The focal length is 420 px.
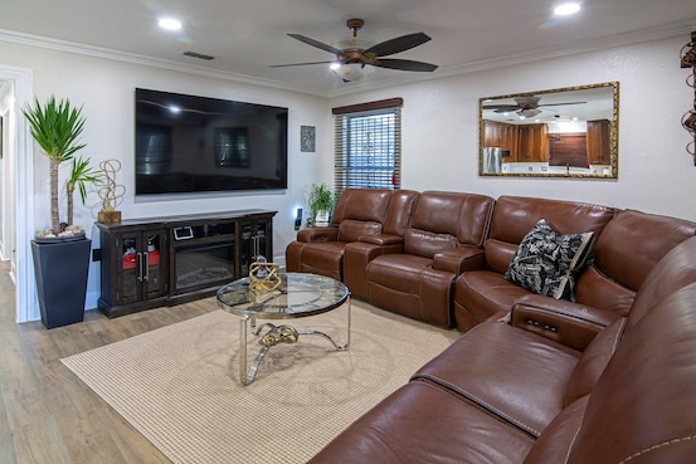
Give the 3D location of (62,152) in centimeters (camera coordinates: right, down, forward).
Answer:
(-237, -66, 339)

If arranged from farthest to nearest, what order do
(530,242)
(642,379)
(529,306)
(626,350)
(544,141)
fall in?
(544,141)
(530,242)
(529,306)
(626,350)
(642,379)

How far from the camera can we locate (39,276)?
3.35 metres

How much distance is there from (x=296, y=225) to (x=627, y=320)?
4442mm

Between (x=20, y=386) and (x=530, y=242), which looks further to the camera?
(x=530, y=242)

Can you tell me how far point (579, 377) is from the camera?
150 centimetres

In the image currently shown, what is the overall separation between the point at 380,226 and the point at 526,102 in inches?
75.4

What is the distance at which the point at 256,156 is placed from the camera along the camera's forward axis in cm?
514

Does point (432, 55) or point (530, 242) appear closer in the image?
point (530, 242)

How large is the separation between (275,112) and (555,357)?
436 centimetres

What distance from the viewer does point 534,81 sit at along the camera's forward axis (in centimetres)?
401

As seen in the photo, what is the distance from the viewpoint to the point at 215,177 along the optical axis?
4.77 metres

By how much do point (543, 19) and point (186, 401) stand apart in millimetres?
3497

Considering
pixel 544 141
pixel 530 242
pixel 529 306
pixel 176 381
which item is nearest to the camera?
pixel 529 306

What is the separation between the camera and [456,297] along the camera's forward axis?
343 cm

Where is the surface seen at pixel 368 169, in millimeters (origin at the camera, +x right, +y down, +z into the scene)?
(260, -829, 5506)

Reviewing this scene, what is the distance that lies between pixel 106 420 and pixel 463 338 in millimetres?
1893

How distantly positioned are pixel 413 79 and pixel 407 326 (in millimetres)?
2835

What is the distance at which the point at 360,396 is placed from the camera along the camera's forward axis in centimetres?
247

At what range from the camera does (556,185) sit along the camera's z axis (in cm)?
394

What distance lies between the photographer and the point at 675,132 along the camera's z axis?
329cm

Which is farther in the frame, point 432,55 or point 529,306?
point 432,55

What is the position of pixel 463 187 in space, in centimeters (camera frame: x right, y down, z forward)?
(124, -48, 456)
